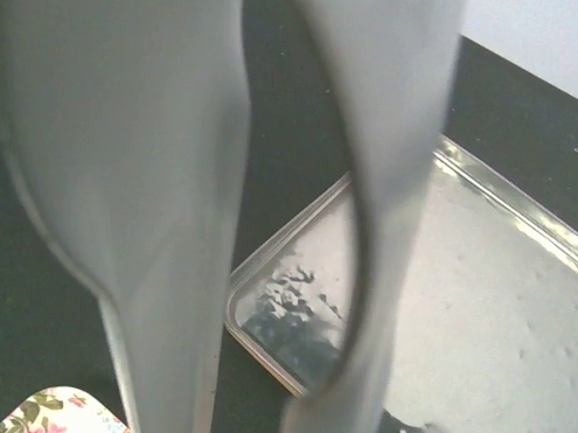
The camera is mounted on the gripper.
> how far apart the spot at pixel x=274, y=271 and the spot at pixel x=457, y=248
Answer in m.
0.108 m
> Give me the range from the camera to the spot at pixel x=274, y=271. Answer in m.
0.277 m
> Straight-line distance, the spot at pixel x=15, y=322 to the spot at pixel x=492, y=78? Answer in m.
0.360 m
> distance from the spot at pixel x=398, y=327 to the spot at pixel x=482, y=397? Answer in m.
0.051 m
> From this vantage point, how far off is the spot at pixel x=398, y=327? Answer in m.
0.273 m
